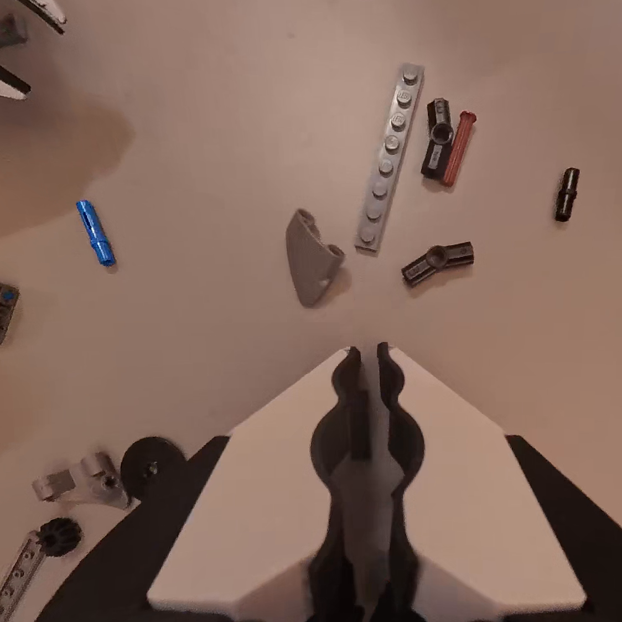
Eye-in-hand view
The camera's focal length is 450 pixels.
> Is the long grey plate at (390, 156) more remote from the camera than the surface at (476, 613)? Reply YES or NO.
YES
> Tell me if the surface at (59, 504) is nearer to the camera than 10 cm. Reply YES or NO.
NO
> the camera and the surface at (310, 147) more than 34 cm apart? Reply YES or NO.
NO
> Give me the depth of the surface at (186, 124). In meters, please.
Maybe 0.186 m.
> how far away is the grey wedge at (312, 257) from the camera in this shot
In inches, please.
6.3 in from the camera.
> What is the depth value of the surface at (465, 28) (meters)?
Its depth is about 0.170 m.
